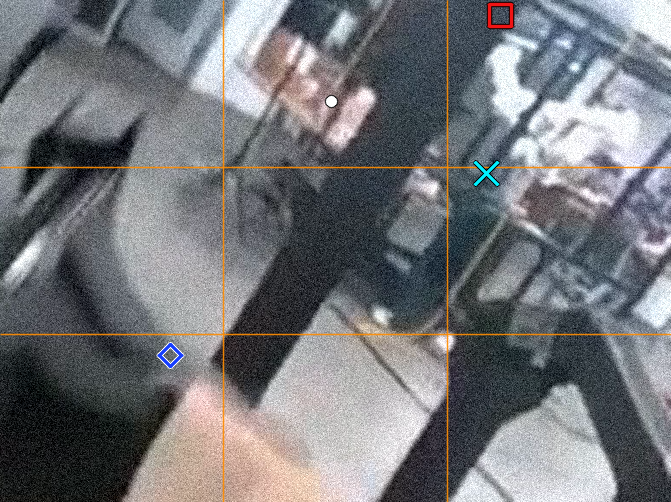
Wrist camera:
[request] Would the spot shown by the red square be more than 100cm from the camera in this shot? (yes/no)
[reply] No
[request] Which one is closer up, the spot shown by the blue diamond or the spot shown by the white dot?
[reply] spot shown by the blue diamond
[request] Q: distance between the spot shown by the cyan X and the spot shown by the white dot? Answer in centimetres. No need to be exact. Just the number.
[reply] 87
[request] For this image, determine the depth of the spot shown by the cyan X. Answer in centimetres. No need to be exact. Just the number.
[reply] 587
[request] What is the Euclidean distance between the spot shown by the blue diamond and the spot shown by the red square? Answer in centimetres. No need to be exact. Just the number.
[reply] 48
